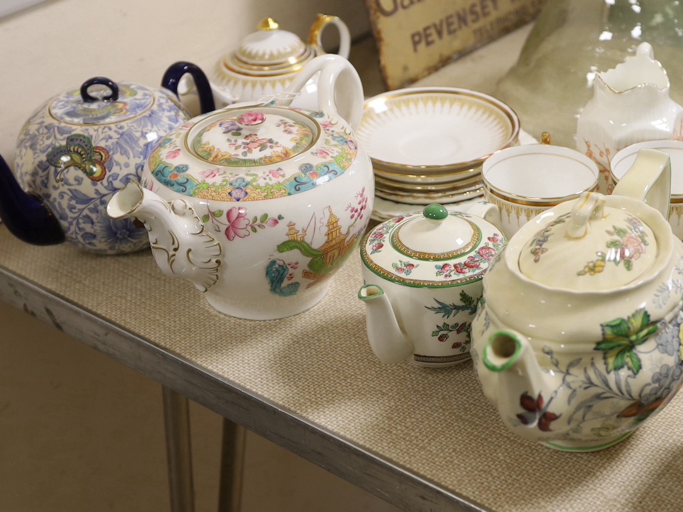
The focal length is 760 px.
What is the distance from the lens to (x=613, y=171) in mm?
762

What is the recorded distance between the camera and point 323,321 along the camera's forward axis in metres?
0.79

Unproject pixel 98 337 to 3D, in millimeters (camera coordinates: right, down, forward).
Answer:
(-257, 86, 817)

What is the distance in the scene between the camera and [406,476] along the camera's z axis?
1.97ft

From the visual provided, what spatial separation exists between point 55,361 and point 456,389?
2.10ft

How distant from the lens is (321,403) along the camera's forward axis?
678 millimetres

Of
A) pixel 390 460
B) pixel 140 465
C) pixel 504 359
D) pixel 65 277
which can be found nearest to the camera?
pixel 504 359

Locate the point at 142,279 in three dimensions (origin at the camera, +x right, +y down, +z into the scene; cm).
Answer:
(-22, 3, 86)

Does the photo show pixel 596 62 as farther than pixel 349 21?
No

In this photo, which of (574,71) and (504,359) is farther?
(574,71)

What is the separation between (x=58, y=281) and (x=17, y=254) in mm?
86

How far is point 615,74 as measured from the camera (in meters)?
0.86

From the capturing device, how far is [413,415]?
657mm

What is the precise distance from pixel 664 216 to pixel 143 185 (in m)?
0.47

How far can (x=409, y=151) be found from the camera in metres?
0.99

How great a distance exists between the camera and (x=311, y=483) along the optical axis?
1.49 metres

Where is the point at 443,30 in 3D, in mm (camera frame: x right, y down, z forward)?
(167, -367, 1235)

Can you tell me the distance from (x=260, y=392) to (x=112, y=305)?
224mm

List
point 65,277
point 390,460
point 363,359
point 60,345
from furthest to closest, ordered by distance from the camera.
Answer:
point 60,345 → point 65,277 → point 363,359 → point 390,460

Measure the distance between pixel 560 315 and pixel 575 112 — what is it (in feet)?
2.04

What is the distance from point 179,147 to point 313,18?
0.61m

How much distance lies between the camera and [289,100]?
833 millimetres

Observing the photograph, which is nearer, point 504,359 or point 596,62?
point 504,359
